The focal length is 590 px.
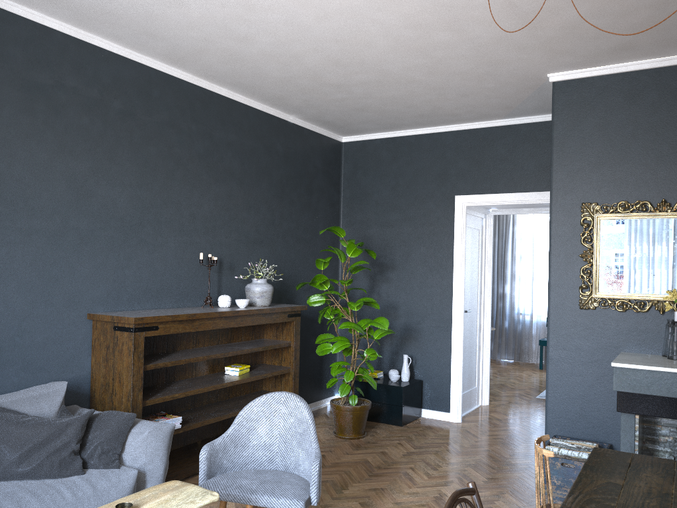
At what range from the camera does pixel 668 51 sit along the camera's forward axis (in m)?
3.90

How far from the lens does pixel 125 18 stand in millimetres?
3590

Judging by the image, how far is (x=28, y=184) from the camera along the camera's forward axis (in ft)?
11.5

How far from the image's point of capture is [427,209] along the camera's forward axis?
6115mm

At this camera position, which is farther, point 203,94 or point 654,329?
point 203,94

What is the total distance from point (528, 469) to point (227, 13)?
3.86 metres

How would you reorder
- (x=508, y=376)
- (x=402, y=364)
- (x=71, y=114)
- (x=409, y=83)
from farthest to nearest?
(x=508, y=376)
(x=402, y=364)
(x=409, y=83)
(x=71, y=114)

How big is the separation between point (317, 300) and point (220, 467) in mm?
2548

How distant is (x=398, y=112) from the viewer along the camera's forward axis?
5.56m

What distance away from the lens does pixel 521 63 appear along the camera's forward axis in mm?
4184

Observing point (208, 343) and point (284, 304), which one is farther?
point (284, 304)

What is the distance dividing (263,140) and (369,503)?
129 inches

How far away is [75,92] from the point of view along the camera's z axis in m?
3.77

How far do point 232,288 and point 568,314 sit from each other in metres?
2.73

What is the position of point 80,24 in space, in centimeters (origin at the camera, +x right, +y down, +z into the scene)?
(-162, -150, 369)

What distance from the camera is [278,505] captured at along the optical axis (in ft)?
9.13

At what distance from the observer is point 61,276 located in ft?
12.2

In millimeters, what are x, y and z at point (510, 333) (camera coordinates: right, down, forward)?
(2967, 1204, 10139)

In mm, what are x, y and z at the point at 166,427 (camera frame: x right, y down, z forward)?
(-975, 929, 3317)

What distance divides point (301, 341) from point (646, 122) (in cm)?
365

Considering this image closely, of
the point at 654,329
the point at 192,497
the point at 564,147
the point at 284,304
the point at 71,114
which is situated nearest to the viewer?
the point at 192,497

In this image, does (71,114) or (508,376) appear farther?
(508,376)

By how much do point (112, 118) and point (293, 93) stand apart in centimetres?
161
